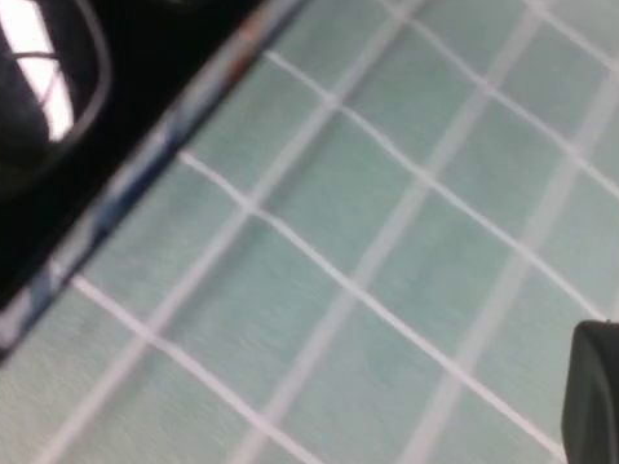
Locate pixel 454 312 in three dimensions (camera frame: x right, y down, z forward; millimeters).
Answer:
(42, 23, 227)

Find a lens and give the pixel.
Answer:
(7, 78)

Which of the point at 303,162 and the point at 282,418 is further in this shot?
the point at 303,162

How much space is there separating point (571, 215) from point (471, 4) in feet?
0.27

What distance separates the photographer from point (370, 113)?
0.800 feet

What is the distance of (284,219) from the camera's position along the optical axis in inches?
8.75

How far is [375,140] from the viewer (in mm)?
241

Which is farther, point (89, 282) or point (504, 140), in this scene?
point (504, 140)

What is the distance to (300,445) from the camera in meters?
0.20

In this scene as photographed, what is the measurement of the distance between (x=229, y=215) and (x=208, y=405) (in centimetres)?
5.2

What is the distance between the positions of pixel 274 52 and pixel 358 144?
0.04m

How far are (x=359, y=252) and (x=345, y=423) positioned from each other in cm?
4.8

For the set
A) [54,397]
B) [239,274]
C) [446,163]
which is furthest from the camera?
[446,163]

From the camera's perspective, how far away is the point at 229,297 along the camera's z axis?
0.21 metres

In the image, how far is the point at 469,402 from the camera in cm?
21.8

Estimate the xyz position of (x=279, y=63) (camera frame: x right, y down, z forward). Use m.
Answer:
(-0.009, -0.052, 0.241)

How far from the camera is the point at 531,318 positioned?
233 mm

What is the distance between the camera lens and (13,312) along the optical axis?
0.19 meters
